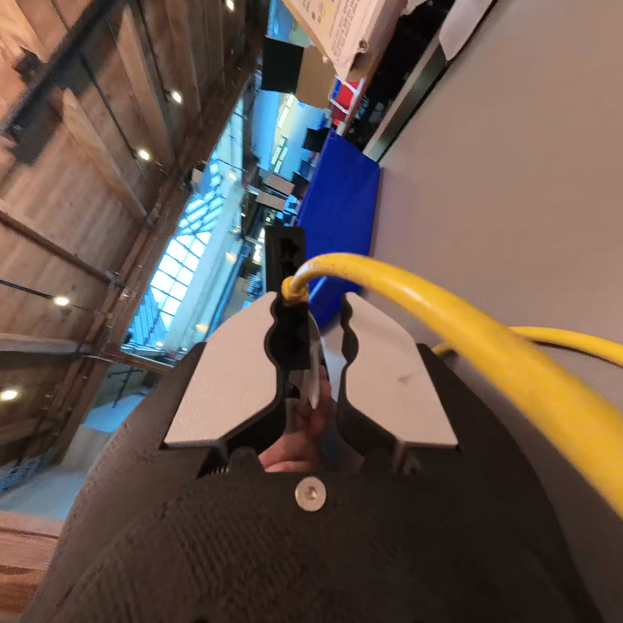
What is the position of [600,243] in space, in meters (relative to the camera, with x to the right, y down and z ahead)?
(0.113, -0.026, 0.102)

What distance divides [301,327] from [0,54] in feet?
12.777

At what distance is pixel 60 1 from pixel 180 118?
262.3cm

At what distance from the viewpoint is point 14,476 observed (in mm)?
3389

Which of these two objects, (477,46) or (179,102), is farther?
(179,102)

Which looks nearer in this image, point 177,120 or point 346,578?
point 346,578

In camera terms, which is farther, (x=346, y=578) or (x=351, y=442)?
(x=351, y=442)

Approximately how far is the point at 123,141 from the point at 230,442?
5.344 meters

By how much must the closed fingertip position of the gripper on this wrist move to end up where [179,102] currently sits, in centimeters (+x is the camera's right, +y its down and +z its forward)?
(-224.5, -356.6, 431.6)

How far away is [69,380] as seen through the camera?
14.283 feet

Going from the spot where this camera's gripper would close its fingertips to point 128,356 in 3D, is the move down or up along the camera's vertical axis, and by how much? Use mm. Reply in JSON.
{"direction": "down", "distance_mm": 830}

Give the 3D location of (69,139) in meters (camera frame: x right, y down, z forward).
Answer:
(-2.815, -1.997, 3.037)

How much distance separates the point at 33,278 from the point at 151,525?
4.676m

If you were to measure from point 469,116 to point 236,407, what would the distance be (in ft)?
0.993

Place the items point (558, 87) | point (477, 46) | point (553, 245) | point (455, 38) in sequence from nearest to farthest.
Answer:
point (553, 245) < point (558, 87) < point (477, 46) < point (455, 38)

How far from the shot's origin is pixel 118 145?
3797 millimetres

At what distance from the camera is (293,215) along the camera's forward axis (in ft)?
11.744

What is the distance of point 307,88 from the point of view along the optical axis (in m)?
1.683

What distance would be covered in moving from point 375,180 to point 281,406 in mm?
448

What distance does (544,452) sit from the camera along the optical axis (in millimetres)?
95

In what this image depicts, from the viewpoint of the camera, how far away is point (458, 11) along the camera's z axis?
1.125 ft

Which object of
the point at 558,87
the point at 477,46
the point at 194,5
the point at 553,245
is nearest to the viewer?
the point at 553,245

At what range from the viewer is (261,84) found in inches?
64.54

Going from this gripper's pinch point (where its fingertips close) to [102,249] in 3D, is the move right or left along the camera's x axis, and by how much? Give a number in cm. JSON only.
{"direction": "left", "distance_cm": 342.0}

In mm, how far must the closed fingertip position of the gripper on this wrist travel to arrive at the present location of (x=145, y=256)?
5865

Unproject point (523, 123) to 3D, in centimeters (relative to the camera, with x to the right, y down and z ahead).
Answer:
(13.4, -11.9, 16.5)

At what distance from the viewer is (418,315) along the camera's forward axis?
4.8cm
